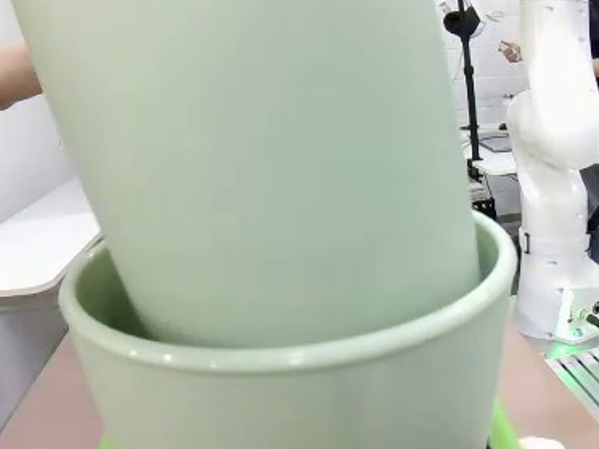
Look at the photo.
Quick one: depth of point x=307, y=326, in centimeters? Just the number. -> 7.6
For point x=344, y=143 and point x=564, y=275, which is farther from the camera? -> point x=564, y=275
Checking: how far is point x=228, y=40 from my camera right now, in centimeters? Just the number. -> 6.1
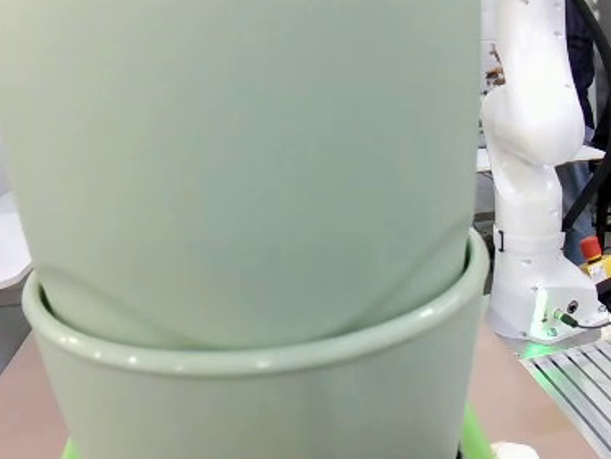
Quick one: depth of point x=464, y=133, in centimeters? Just the number. -> 7.9
For point x=231, y=330 and point x=4, y=332, which is farther from the camera? -> point x=4, y=332
Checking: how far is point x=471, y=56 from my camera right now, in centimeters? Just the number. -> 7.7
